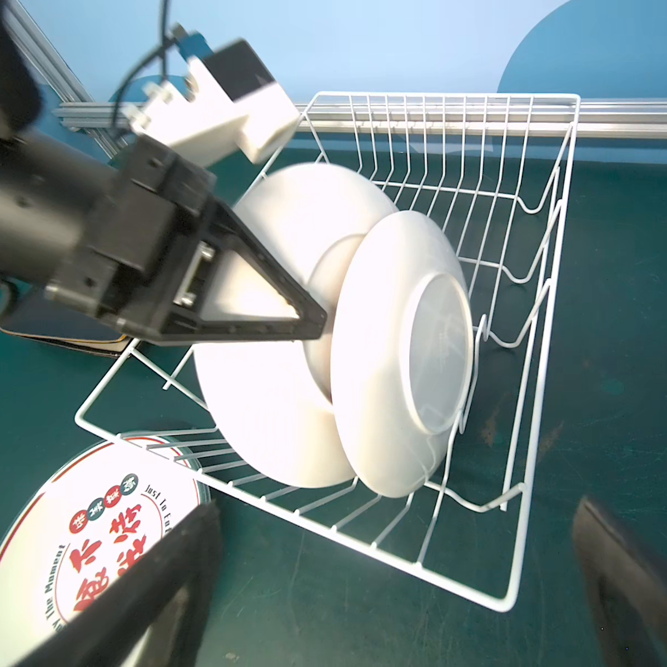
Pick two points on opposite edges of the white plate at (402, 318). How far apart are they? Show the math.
True size ≈ 18.2 cm
Opposite edges: (395, 496), (409, 211)
Size in pixels = √((409 − 395)² + (496 − 211)²) = 285 px
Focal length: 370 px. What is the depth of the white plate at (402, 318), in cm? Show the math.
Distance = focal length × true size ÷ size in pixels = 370 × 18.2 ÷ 285 = 23.6 cm
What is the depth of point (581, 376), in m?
0.359
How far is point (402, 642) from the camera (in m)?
0.275
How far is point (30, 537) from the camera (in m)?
0.347
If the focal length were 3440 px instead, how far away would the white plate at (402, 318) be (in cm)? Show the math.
Distance = focal length × true size ÷ size in pixels = 3440 × 18.2 ÷ 285 = 219.7 cm
